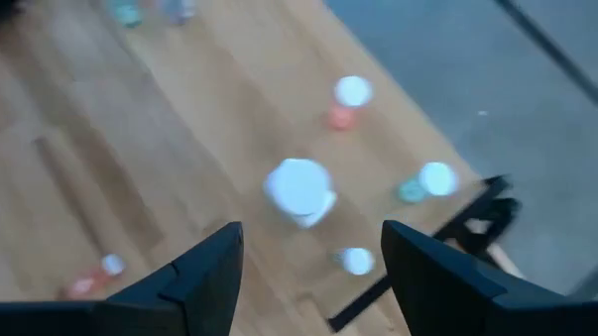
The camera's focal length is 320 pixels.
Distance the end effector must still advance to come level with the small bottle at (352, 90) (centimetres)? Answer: 17.4 centimetres
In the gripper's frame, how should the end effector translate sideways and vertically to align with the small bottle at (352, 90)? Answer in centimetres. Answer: Right: 4.2 centimetres; up: 3.2 centimetres
